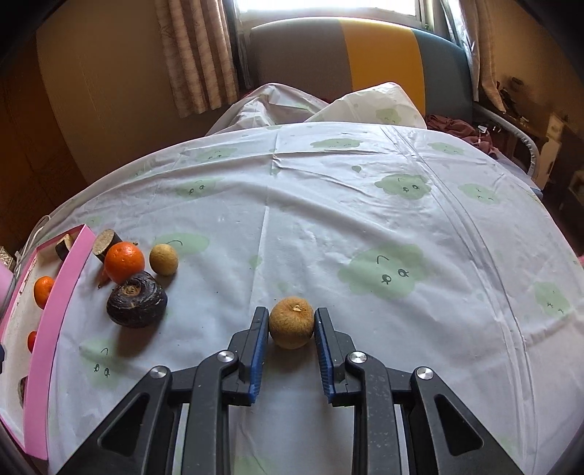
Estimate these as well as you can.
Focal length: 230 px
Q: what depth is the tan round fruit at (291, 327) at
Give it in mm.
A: 107 mm.
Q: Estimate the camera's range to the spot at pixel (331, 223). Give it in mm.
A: 179 mm.
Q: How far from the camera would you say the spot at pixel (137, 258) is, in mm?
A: 157 mm.
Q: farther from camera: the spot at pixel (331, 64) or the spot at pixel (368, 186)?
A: The spot at pixel (331, 64).
